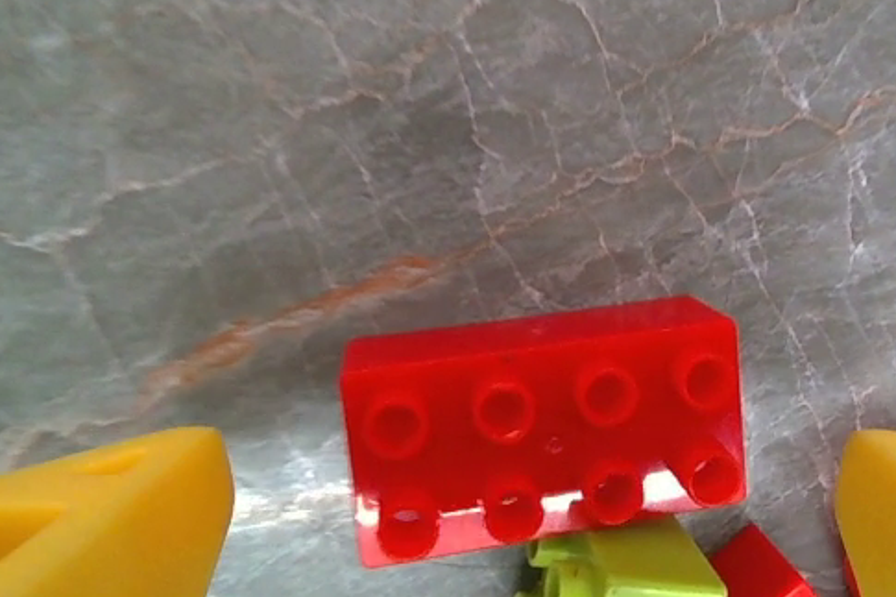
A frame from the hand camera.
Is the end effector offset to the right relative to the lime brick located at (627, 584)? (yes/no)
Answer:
no
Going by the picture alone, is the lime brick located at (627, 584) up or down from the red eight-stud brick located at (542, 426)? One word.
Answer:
down
